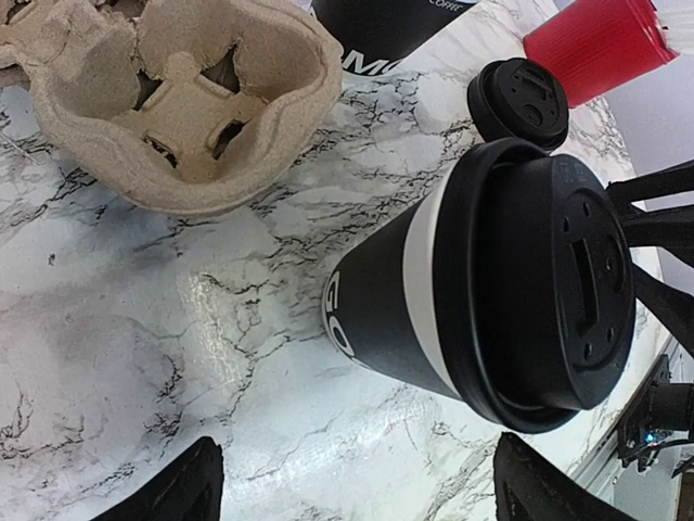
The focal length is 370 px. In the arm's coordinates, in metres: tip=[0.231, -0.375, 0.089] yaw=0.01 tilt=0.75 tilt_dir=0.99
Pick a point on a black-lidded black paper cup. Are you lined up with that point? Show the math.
Black-lidded black paper cup: pixel (490, 299)
Going straight down, the gripper lands at: (279, 406)
Offset right in the image ≈ 0.019 m
Offset up in the image ≈ 0.043 m
Image right, in the arm's axes = (cos(yaw), sin(yaw)) = (cos(0.01), sin(0.01)) = (1.000, 0.010)
Image up, in the arm's axes = (-sin(yaw), cos(yaw)) = (-0.010, 1.000)
Move = offset right · image right + offset up · image up = 0.019 · (1.000, 0.010) + 0.043 · (-0.010, 1.000) = (0.019, 0.043) m
Goal = tip + move = (0.231, -0.375) + (0.019, 0.043) = (0.250, -0.332) m
Length of the move = √(0.019² + 0.043²) = 0.047 m
Lined up (within 0.02 m)? 0.047 ≥ 0.02, so no
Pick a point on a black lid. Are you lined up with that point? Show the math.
Black lid: pixel (516, 98)
Going straight down, the gripper lands at: (279, 406)
Offset right in the image ≈ 0.161 m
Offset up in the image ≈ 0.200 m
Image right, in the arm's axes = (cos(yaw), sin(yaw)) = (cos(0.01), sin(0.01)) = (1.000, 0.010)
Image up, in the arm's axes = (-sin(yaw), cos(yaw)) = (-0.010, 1.000)
Move = offset right · image right + offset up · image up = 0.161 · (1.000, 0.010) + 0.200 · (-0.010, 1.000) = (0.159, 0.202) m
Goal = tip + move = (0.231, -0.375) + (0.159, 0.202) = (0.390, -0.173) m
Length of the move = √(0.159² + 0.202²) = 0.257 m
Lined up (within 0.02 m)? 0.257 ≥ 0.02, so no
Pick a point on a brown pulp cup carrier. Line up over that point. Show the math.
Brown pulp cup carrier: pixel (187, 103)
Going straight down, the gripper lands at: (279, 406)
Offset right in the image ≈ -0.054 m
Offset up in the image ≈ 0.136 m
Image right, in the arm's axes = (cos(yaw), sin(yaw)) = (cos(0.01), sin(0.01)) = (1.000, 0.010)
Image up, in the arm's axes = (-sin(yaw), cos(yaw)) = (-0.010, 1.000)
Move = offset right · image right + offset up · image up = -0.054 · (1.000, 0.010) + 0.136 · (-0.010, 1.000) = (-0.055, 0.135) m
Goal = tip + move = (0.231, -0.375) + (-0.055, 0.135) = (0.176, -0.240) m
Length of the move = √((-0.055)² + 0.135²) = 0.146 m
Lined up before the move (within 0.02 m)? 0.146 ≥ 0.02, so no
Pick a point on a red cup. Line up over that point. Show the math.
Red cup: pixel (599, 43)
Going straight down, the gripper lands at: (279, 406)
Offset right in the image ≈ 0.272 m
Offset up in the image ≈ 0.295 m
Image right, in the arm's axes = (cos(yaw), sin(yaw)) = (cos(0.01), sin(0.01)) = (1.000, 0.010)
Image up, in the arm's axes = (-sin(yaw), cos(yaw)) = (-0.010, 1.000)
Move = offset right · image right + offset up · image up = 0.272 · (1.000, 0.010) + 0.295 · (-0.010, 1.000) = (0.269, 0.298) m
Goal = tip + move = (0.231, -0.375) + (0.269, 0.298) = (0.500, -0.077) m
Length of the move = √(0.269² + 0.298²) = 0.401 m
Lined up before the move (within 0.02 m)? 0.401 ≥ 0.02, so no
